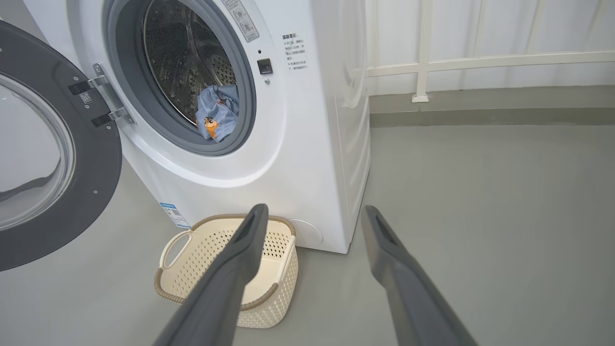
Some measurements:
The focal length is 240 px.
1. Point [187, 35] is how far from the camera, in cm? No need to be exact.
62 centimetres, roughly.
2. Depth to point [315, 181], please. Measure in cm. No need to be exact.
Approximately 45 centimetres.
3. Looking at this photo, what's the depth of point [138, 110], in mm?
I'd estimate 515 millimetres.
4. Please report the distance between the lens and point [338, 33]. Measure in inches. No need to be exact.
Depth: 15 inches.
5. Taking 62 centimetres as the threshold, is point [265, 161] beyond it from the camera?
Nope.
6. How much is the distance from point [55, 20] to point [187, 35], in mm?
I'd say 271 millimetres.
